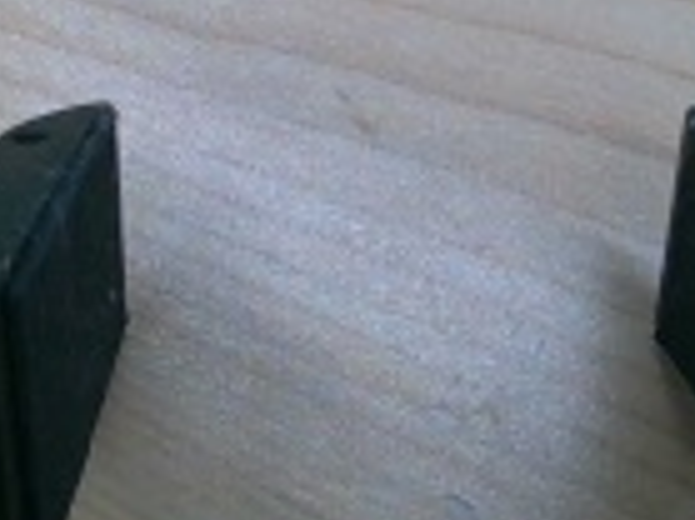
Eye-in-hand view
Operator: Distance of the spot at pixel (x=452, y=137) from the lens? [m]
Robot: About 0.119 m
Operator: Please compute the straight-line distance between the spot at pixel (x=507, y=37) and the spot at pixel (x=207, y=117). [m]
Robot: About 0.036 m
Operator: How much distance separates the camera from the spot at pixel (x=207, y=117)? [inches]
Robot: About 4.7 in
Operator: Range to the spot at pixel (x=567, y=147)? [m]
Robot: About 0.119 m
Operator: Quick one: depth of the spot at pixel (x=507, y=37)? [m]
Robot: About 0.124 m
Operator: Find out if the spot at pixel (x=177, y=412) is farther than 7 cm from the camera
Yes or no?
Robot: Yes
